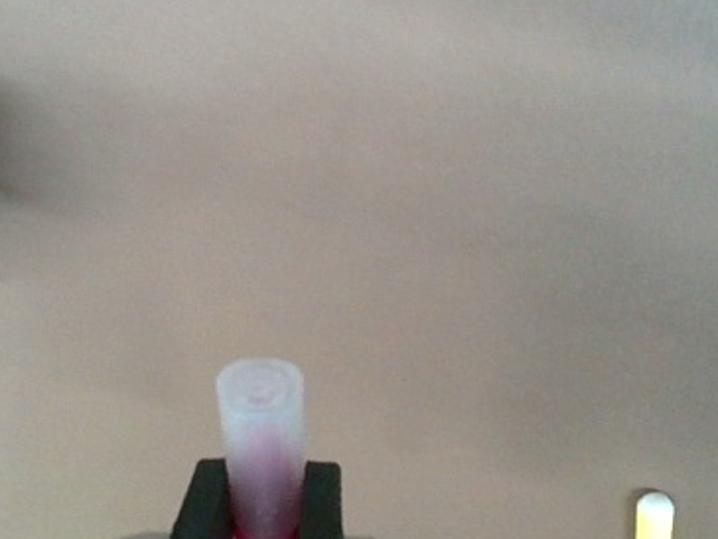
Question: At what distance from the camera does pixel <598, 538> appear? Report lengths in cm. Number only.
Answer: 37.9

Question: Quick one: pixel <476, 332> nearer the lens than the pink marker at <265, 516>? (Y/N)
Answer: N

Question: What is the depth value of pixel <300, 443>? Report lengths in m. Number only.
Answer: 0.148

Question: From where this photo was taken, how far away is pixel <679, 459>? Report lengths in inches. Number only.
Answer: 13.9

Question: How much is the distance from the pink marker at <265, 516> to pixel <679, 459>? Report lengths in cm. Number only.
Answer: 26.3

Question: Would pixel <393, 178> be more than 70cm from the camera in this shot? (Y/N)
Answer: N

